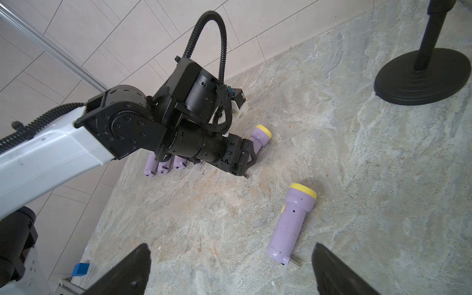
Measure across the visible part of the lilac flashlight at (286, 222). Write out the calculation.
Actual size ≈ 3.5 cm
Edges: (279, 219), (300, 227)
Size in the image = sqrt((300 - 279)^2 + (227 - 219)^2) = 22 px
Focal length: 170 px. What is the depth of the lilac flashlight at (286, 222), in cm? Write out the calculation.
Distance = focal length * actual size / size in the image = 170 * 3.5 / 22 = 27.0 cm
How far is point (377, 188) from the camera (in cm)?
26.1
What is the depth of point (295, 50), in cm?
52.6
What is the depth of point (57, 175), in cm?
18.6
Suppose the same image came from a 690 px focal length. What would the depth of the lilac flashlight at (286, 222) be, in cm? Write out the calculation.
Distance = focal length * actual size / size in the image = 690 * 3.5 / 22 = 109.8 cm
